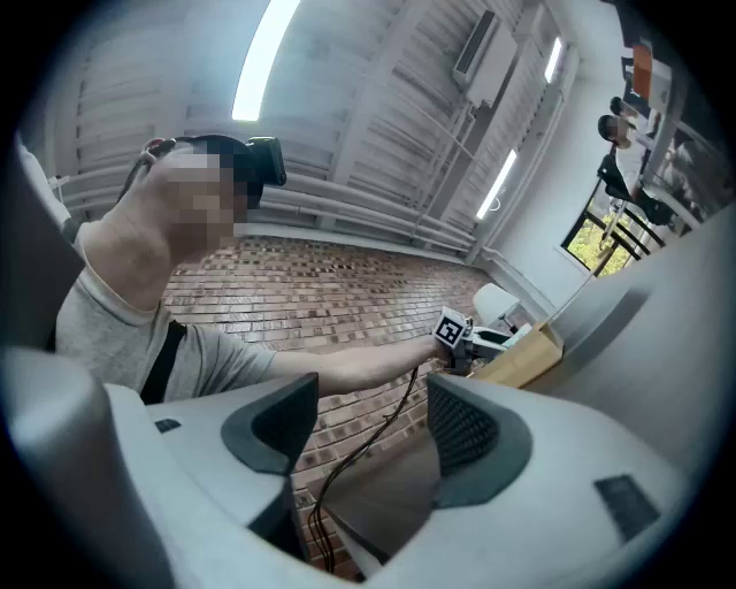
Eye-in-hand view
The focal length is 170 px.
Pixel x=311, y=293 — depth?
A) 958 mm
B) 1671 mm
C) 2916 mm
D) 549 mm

A

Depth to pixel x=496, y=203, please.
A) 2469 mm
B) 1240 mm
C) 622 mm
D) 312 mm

A

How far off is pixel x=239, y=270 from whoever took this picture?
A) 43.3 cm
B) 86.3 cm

B

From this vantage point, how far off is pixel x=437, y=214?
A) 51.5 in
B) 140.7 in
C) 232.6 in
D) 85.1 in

D

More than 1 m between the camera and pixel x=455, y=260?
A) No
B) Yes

B

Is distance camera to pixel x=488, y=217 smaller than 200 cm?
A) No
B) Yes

A

